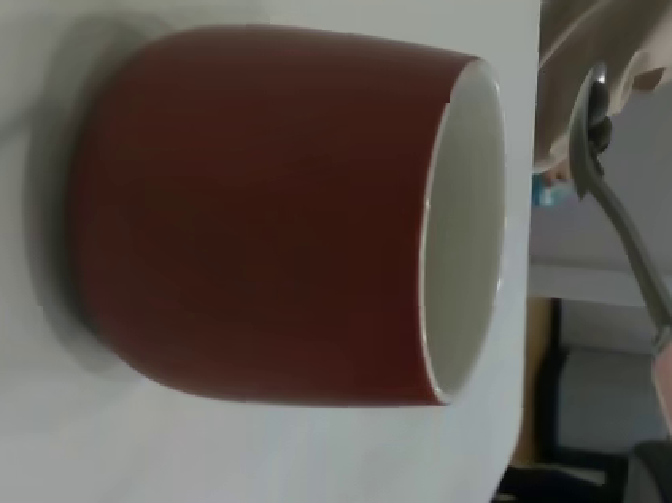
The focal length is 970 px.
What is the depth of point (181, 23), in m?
0.277
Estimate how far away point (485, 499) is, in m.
0.747
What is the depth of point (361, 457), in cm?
46.3
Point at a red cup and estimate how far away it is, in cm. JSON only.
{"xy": [286, 192], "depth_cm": 20.3}
